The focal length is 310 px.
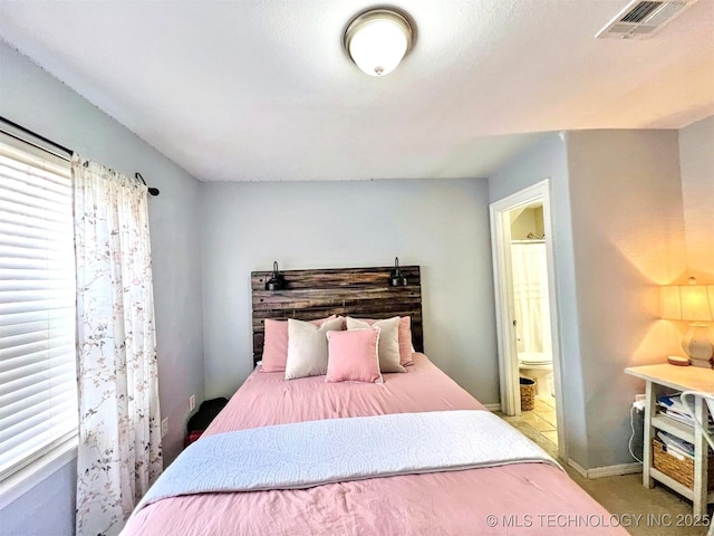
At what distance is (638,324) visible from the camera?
214 cm

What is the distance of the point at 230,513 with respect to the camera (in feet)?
3.26

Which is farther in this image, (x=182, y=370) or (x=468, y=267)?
(x=468, y=267)

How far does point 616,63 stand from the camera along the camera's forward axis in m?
1.43

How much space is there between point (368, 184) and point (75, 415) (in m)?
2.72

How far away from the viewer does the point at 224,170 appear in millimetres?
2703

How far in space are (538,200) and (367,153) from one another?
4.76 feet

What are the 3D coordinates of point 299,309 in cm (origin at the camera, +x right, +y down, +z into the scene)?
(-56, 41, 296)

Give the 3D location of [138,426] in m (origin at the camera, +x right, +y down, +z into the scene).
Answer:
(-1.27, 0.92, 1.78)

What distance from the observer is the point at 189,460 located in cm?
126

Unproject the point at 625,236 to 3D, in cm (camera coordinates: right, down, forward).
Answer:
(189, -22, 216)

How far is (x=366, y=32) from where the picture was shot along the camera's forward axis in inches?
44.9

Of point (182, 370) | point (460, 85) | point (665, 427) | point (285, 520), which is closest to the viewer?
point (285, 520)

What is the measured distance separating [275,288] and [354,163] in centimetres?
135

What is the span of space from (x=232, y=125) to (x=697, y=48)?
7.77 feet

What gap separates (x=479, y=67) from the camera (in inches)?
55.9

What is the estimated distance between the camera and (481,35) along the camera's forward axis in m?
1.23

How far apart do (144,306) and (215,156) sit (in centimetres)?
123

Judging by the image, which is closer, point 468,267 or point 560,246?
point 560,246

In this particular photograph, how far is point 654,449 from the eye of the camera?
77.0 inches

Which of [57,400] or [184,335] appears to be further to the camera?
[184,335]

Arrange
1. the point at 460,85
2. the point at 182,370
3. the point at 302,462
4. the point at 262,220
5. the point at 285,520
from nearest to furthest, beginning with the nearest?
the point at 285,520
the point at 302,462
the point at 460,85
the point at 182,370
the point at 262,220

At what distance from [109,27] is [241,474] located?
1.73m
